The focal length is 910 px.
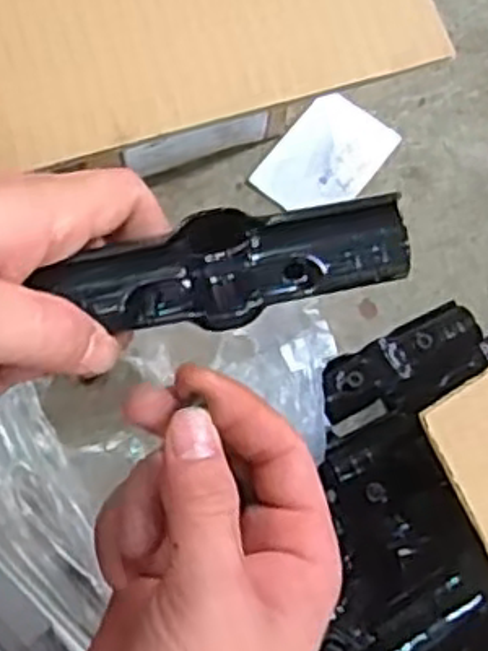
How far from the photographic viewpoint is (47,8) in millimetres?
360

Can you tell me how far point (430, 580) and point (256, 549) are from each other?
220mm

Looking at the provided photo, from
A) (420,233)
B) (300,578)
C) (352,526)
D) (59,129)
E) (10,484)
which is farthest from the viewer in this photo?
(420,233)

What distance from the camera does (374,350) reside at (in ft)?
1.923

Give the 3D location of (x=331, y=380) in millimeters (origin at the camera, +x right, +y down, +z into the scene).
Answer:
(55, 33, 578)

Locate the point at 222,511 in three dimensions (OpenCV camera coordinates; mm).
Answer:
(-7, 56, 285)

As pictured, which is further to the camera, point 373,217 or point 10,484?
point 10,484

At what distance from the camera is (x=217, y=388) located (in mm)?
310

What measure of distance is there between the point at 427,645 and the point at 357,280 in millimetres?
244

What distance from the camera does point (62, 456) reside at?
1.663 feet

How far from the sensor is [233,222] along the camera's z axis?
316mm

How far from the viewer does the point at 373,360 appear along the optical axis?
1.916 ft

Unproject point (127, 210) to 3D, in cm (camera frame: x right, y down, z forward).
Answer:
(-4.0, -4.0, 31.0)

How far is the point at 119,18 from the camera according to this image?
14.25 inches

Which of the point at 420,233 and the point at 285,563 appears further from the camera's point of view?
the point at 420,233

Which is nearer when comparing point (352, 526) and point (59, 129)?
point (59, 129)

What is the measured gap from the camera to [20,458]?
499 mm

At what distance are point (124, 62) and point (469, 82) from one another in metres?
0.382

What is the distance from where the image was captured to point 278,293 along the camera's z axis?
319 millimetres

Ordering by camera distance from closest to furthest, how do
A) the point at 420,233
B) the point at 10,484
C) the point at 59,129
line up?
the point at 59,129 < the point at 10,484 < the point at 420,233

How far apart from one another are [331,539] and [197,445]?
0.055 m

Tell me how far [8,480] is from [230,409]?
0.762 ft

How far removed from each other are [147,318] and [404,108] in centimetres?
40.4
